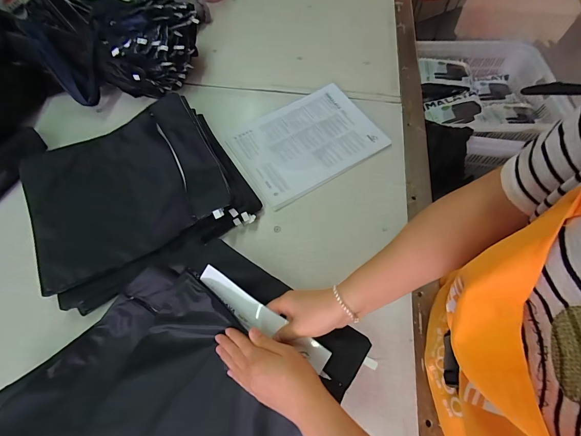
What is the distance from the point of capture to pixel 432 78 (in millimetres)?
1385

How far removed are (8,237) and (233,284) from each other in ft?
1.525

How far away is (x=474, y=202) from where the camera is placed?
319mm

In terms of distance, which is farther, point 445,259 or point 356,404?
point 356,404

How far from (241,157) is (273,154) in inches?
2.55

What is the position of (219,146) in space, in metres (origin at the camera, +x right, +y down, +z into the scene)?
(-0.144, -0.144, 0.602)

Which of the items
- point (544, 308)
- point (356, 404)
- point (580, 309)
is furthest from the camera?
point (356, 404)

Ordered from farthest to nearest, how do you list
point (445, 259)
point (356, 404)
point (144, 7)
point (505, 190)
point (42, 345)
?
point (144, 7)
point (42, 345)
point (356, 404)
point (445, 259)
point (505, 190)

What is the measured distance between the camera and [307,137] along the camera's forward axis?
630 millimetres

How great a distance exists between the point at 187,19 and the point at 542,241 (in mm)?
740

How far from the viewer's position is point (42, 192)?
0.545 meters

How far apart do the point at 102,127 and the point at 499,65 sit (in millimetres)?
1853

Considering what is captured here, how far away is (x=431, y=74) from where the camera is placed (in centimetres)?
139.2

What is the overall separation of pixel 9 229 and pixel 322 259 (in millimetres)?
587

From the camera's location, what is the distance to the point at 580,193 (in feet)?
0.662

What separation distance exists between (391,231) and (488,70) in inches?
60.75

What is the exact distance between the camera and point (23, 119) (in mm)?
636

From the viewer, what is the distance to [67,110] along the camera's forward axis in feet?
2.201

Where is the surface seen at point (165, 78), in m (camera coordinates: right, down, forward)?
(-0.269, -0.299, 0.641)

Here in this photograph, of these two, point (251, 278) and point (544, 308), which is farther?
point (251, 278)

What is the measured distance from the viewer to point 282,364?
33.9 cm

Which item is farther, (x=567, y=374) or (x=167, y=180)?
(x=167, y=180)

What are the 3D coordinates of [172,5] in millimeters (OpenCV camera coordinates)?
(-250, -450, 633)
